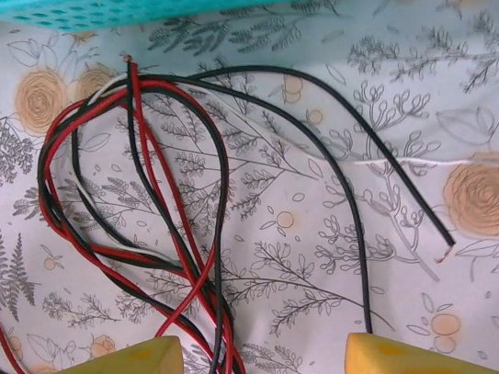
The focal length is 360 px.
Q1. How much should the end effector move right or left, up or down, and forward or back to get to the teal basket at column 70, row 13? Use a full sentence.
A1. In the tool frame, the teal basket is offset from the fingertips by 84 millimeters left, 86 millimeters up and 110 millimeters forward.

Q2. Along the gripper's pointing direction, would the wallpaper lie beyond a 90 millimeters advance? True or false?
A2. True.

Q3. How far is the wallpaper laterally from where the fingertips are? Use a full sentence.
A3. I need to move sideways to line up with the wallpaper, and the move is 86 millimeters right.

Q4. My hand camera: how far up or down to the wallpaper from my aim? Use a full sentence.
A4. Aligning the fingers with the wallpaper, as seen in the wrist camera, takes a vertical move of 61 millimeters up.

